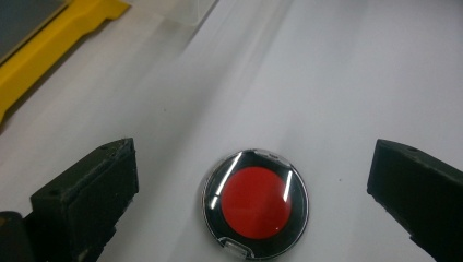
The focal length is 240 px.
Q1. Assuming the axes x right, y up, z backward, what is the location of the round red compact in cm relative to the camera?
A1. [1.4, -3.7, -13.9]

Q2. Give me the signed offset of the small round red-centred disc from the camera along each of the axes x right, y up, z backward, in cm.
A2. [1.4, -4.4, -13.6]

